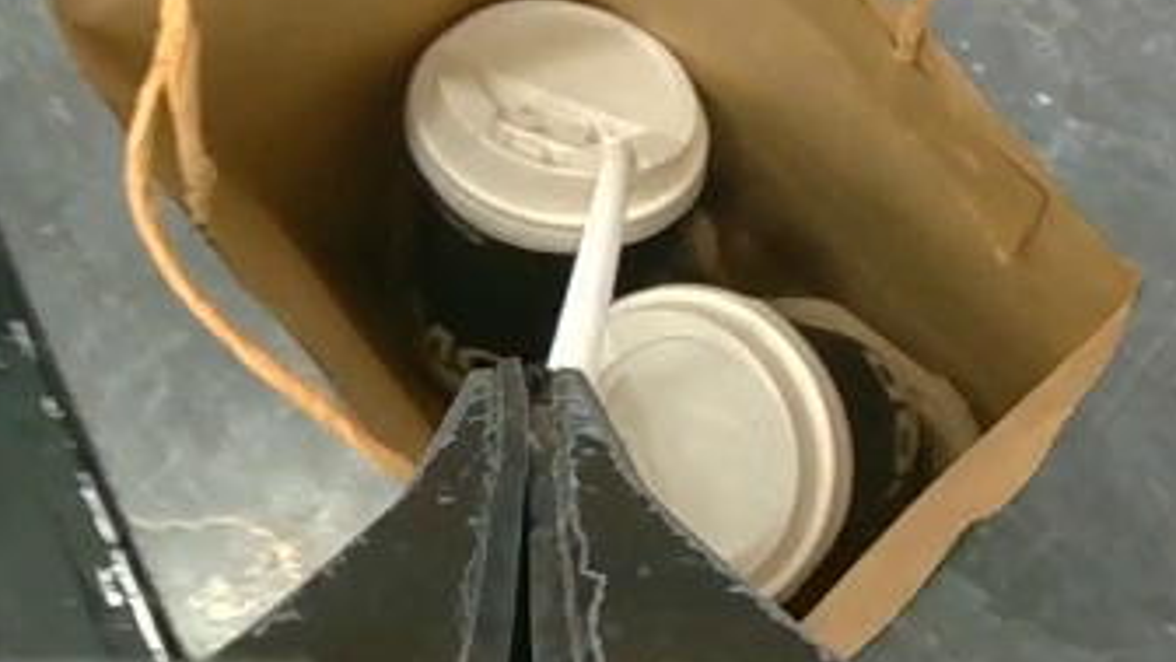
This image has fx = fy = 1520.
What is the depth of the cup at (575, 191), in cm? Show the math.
Actual size: about 8.0 cm
Edge pixels: (423, 196), (703, 188)
Size in pixels = sqrt((703 - 423)^2 + (196 - 188)^2) = 280 px
Distance from the camera = focal length * actual size / size in pixels = 1520 * 8.0 / 280 = 43.4 cm
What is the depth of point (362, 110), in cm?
45.3
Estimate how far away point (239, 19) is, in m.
0.371
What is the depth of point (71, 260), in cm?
60.2
